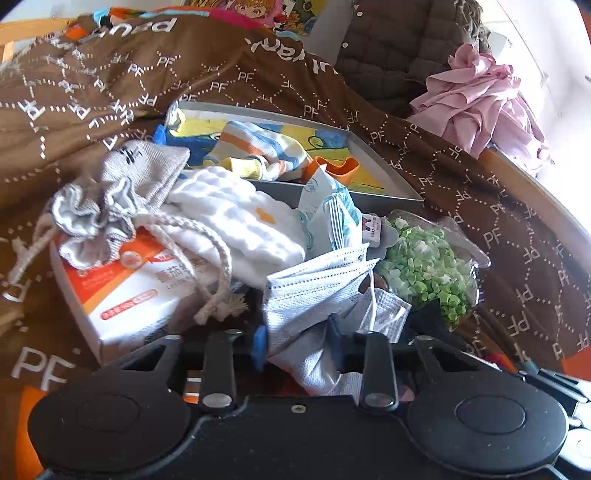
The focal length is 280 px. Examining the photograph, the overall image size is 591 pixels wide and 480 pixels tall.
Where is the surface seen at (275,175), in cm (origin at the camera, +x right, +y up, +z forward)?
(-2.6, 8.6, 28.9)

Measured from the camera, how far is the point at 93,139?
0.750ft

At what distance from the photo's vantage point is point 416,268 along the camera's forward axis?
25.3 cm

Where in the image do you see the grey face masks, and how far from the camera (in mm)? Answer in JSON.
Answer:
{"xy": [314, 295], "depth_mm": 145}

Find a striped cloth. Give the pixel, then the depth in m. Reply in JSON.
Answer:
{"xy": [258, 148], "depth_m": 0.299}

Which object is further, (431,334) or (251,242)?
(431,334)

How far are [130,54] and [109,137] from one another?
0.301 m

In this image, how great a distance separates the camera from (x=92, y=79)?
0.286 m

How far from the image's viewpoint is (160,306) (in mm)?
120

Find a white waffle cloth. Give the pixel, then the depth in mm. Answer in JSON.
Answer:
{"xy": [240, 225], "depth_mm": 161}

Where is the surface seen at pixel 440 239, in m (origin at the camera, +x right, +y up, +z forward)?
(0.168, 0.019, 0.299)

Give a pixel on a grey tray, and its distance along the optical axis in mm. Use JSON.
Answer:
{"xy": [384, 199], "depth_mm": 328}

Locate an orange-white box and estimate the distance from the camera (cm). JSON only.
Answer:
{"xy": [133, 292], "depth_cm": 11.5}

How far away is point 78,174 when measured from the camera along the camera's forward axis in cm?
18.8

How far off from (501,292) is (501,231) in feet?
0.382

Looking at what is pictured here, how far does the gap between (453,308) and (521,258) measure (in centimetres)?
21.4

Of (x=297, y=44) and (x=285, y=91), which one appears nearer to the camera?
(x=285, y=91)

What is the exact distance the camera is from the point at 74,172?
182 millimetres

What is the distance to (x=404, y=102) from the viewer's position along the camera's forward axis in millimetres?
674

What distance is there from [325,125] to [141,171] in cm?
43.6

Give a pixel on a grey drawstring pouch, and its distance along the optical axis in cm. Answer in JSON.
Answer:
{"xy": [114, 199], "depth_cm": 9.9}

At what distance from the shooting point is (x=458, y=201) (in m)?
0.430

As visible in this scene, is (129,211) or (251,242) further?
(251,242)
